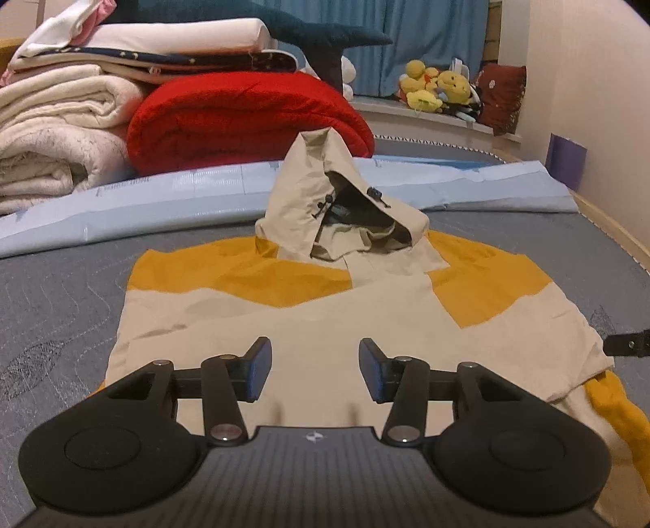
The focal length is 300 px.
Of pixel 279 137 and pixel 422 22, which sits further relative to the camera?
pixel 422 22

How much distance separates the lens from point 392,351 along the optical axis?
0.281 metres

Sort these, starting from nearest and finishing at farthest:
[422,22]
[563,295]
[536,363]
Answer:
[536,363] < [563,295] < [422,22]

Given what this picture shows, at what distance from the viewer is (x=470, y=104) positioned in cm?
119.4

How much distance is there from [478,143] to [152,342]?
1509mm

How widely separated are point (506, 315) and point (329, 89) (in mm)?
661

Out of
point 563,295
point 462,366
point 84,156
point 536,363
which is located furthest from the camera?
point 84,156

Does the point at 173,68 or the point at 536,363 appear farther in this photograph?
the point at 173,68

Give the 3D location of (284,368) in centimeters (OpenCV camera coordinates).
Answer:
(-3.0, 8.9, 26.7)

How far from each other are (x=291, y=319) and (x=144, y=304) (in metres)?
0.168

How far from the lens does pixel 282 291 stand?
13.30 inches

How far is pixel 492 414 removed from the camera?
60mm

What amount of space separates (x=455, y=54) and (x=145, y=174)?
2.046m

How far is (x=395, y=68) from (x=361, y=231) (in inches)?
66.98

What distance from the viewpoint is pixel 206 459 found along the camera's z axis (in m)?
0.049

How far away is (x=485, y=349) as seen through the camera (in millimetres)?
276

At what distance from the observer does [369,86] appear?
5.294 feet

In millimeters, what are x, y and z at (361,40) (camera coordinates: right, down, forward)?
(120, -631, 637)

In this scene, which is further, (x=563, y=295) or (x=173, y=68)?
(x=173, y=68)

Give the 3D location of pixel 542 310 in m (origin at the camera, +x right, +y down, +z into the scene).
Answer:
(0.300, 0.052, 0.318)

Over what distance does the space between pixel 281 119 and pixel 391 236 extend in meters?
0.357

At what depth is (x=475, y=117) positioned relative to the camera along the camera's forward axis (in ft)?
4.036

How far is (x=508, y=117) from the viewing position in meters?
1.112
